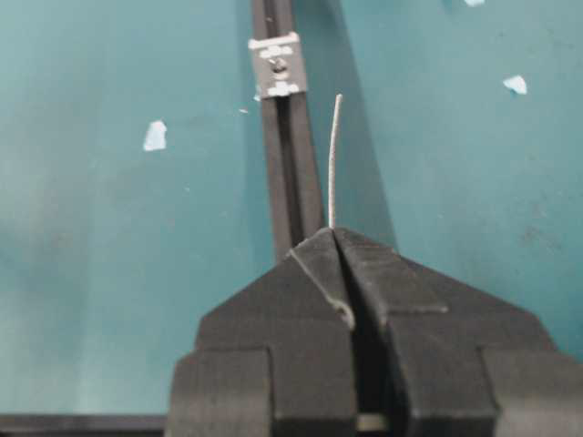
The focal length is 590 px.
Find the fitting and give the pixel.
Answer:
(278, 65)

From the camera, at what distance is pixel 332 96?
29.6 centimetres

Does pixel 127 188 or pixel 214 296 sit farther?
pixel 127 188

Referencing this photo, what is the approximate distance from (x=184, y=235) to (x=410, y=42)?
0.157 metres

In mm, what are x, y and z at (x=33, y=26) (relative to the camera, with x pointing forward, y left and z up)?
(364, 157, 124)

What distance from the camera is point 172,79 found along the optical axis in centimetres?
31.9

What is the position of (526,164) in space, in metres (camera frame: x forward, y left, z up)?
(0.257, -0.104, 0.027)

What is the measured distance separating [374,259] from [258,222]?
145mm

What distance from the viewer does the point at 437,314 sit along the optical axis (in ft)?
0.291

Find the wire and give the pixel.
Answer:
(332,166)

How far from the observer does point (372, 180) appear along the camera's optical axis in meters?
0.264

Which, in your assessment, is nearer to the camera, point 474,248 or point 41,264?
point 474,248

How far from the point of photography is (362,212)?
0.839 ft

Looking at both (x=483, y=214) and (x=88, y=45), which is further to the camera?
(x=88, y=45)

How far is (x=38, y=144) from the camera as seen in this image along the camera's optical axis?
307 mm

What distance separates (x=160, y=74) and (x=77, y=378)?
17.1cm

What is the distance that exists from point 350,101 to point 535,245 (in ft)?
0.370

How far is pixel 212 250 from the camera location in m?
0.255

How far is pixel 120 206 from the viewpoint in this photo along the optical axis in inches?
10.87
